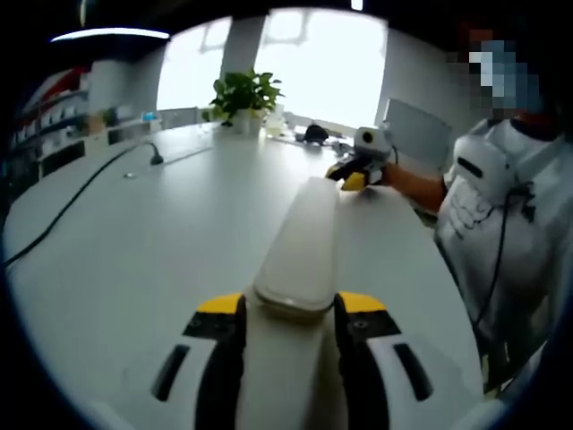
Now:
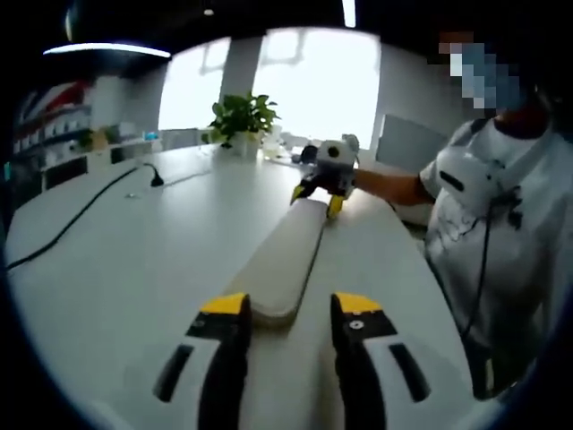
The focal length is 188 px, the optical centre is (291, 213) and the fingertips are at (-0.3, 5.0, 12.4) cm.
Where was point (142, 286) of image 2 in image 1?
[140, 276]
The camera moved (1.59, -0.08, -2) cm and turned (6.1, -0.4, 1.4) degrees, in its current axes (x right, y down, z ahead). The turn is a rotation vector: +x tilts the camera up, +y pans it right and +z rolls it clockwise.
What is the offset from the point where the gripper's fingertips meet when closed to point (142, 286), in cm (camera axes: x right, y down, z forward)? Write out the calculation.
Match in image 1: (140, 276)
Lens distortion: too large to triangulate
Estimated depth: about 13.3 cm
Right of the camera: about -15.0 cm
Down from the camera: about 7.3 cm
Offset = (right, down, depth) - fingertips = (-15.0, 7.3, 13.3) - (-0.3, 5.0, 12.4) = (-14.7, 2.3, 0.9) cm
Between the fingers? no
